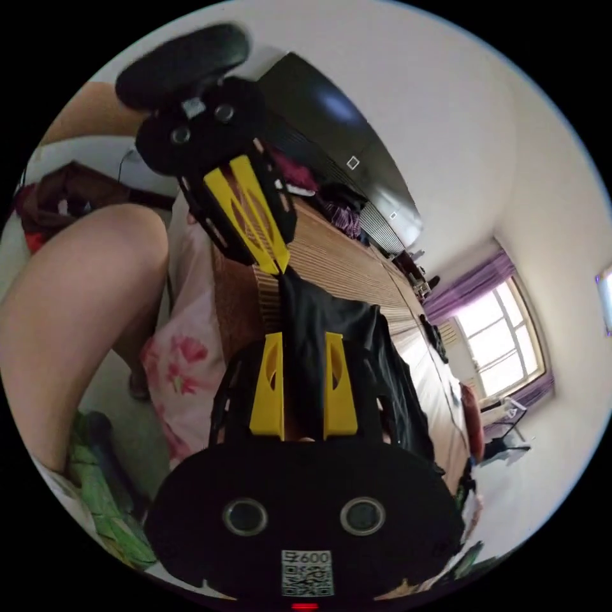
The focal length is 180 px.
**Tell me how far into the scene pixel (308, 184) sits, measured from the camera.**
0.95 m.

**Pixel (410, 317) to pixel (387, 189), how far?**
1.60 m.

**Camera-to-pixel (382, 303) range?**
1.05 m.

**What's the depth of pixel (398, 228) in this frame?**
2.50 m.

